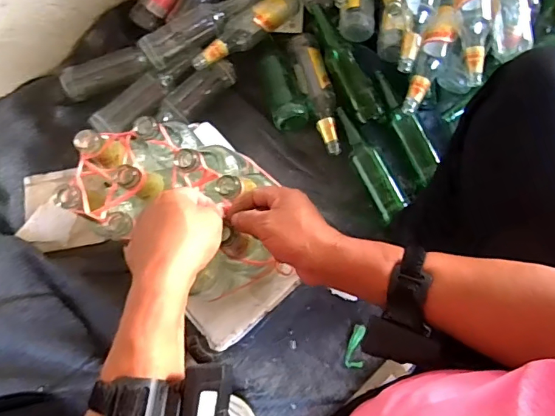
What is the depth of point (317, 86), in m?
0.921
